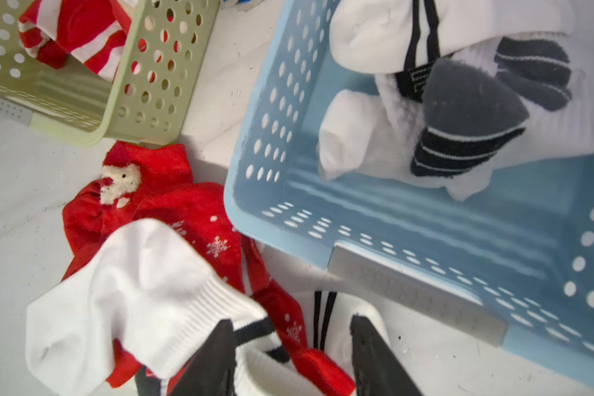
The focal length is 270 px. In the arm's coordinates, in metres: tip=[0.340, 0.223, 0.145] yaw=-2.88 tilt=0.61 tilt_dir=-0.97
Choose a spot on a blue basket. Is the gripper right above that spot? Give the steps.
Blue basket: pixel (286, 107)
Going straight down, the gripper lands at: (328, 263)
Offset right in the image ≈ -0.023 m
Offset up in the image ≈ 0.103 m
Image right, in the arm's axes = (cos(yaw), sin(yaw)) = (cos(-2.88), sin(-2.88)) = (-0.966, -0.259)
Image up, in the arm's axes = (-sin(yaw), cos(yaw)) = (0.259, -0.966)
Move = offset right * image right + offset up * image up = -0.023 * (-0.966, -0.259) + 0.103 * (0.259, -0.966) = (0.049, -0.094) m
Target = tip + move = (0.340, 0.223) + (0.049, -0.094) = (0.389, 0.129) m
Distance to move = sqrt(0.049^2 + (-0.094)^2) = 0.106 m
Lined up (within 0.02 m)? 0.106 >= 0.02, so no
